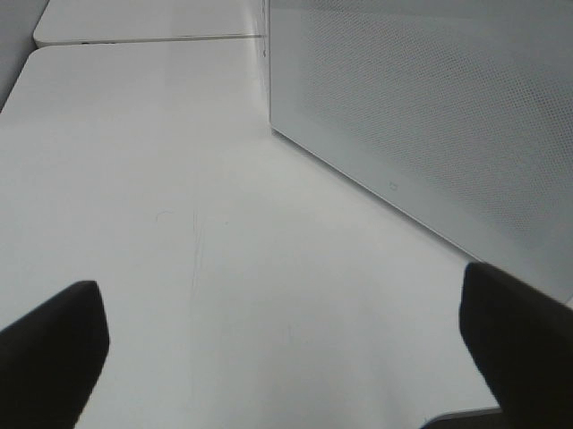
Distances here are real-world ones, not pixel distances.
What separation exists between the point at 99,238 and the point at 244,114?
0.240m

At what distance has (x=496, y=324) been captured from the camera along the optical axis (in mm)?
105

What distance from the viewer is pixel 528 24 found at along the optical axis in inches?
10.84

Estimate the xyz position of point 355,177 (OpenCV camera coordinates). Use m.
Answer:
(0.078, -0.019, 0.486)

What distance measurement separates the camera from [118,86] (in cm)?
61.7

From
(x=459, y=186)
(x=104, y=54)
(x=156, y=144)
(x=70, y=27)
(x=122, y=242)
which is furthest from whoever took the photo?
(x=70, y=27)

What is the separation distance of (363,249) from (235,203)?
145mm

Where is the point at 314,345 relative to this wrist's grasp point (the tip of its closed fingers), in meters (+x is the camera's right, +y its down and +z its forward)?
(0.025, 0.096, 0.254)

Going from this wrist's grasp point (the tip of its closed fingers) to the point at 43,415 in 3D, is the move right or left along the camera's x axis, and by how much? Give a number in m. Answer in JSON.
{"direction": "left", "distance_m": 0.050}

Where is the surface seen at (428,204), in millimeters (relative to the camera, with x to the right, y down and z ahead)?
(139, 9, 428)

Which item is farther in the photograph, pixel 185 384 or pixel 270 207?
pixel 270 207

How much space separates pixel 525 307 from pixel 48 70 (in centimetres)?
70.1

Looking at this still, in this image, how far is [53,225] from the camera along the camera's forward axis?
456mm

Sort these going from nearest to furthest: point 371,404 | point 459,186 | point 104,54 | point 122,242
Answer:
point 371,404, point 459,186, point 122,242, point 104,54

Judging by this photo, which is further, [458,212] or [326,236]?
[326,236]

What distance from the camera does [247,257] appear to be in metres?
0.433

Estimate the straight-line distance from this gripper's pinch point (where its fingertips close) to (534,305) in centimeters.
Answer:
6.0

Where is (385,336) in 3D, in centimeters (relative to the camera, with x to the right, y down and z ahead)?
(8.6, 12.2, 38.2)

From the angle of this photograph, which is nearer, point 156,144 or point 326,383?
point 326,383

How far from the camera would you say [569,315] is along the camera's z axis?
89mm

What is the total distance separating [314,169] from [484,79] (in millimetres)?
231

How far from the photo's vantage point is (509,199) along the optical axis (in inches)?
13.99

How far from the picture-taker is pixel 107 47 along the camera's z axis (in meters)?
0.681

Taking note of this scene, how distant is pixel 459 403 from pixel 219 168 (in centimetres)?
33.2

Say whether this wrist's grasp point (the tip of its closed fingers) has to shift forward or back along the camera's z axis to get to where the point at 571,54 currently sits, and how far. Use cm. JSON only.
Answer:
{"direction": "forward", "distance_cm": 14.7}

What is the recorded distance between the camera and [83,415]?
33.8 cm

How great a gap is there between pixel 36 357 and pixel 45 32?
2.492ft
